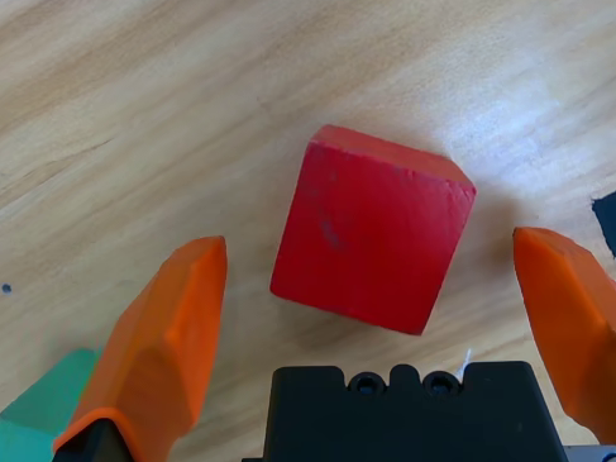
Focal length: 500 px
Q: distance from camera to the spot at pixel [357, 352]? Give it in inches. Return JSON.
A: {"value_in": 6.7}
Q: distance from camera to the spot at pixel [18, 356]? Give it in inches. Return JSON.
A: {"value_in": 7.6}
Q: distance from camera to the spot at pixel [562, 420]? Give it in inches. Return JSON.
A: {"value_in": 6.6}
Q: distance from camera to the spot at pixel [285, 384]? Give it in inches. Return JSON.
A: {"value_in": 3.0}
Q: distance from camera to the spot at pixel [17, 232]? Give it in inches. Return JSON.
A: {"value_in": 6.9}
